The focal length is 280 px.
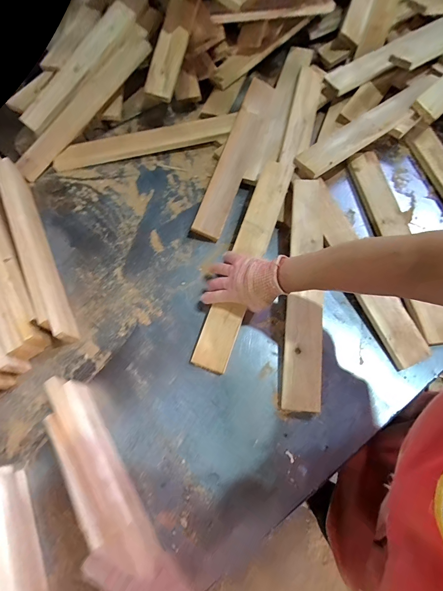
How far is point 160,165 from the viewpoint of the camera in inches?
31.41

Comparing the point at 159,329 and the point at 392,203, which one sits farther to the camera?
the point at 392,203

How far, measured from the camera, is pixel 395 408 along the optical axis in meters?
0.536

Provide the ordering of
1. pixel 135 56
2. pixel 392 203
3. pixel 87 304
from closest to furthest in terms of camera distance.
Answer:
pixel 87 304 → pixel 392 203 → pixel 135 56

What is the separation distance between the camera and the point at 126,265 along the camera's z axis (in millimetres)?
676

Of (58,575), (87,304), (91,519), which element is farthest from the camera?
(87,304)

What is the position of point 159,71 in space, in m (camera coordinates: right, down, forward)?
(-0.163, -0.590, 0.747)

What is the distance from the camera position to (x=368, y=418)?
527 millimetres

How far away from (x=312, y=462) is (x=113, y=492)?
336 millimetres

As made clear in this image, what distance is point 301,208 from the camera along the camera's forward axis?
0.643 metres

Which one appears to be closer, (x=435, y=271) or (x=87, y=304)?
(x=435, y=271)

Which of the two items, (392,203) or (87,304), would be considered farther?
(392,203)

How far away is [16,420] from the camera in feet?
1.804

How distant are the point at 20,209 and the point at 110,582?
2.358 ft

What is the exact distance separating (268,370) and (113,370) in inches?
12.48

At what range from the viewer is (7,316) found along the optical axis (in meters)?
0.560

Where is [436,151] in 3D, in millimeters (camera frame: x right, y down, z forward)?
(592, -397, 782)

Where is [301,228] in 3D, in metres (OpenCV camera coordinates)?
(0.177, -0.147, 0.623)

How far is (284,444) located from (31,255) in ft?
2.097

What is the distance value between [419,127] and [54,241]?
1042mm

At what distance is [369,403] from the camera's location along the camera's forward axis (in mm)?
538

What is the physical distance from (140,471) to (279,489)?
0.248 metres

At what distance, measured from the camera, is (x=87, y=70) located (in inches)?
32.28
